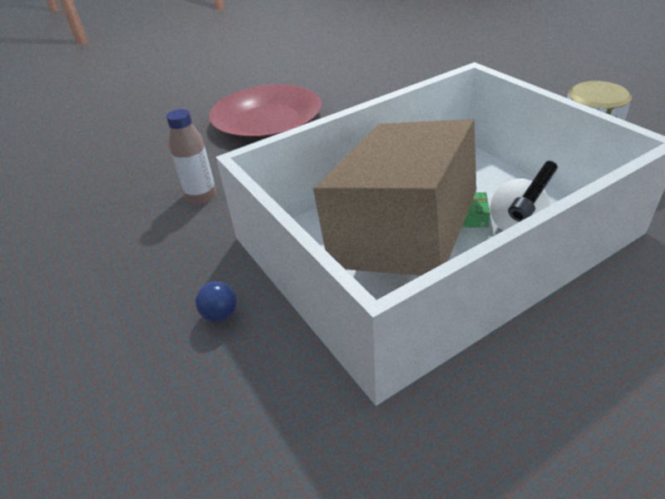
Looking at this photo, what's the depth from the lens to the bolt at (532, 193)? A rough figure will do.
22 in

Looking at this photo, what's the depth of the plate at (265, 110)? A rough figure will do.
37 in

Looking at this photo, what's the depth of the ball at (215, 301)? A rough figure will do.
21 in

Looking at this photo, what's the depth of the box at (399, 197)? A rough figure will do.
18 in

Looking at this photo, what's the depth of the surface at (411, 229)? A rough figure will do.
19 in

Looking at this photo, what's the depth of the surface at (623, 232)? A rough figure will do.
23 in

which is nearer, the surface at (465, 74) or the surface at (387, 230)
the surface at (387, 230)

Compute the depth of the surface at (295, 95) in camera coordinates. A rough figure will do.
37 in

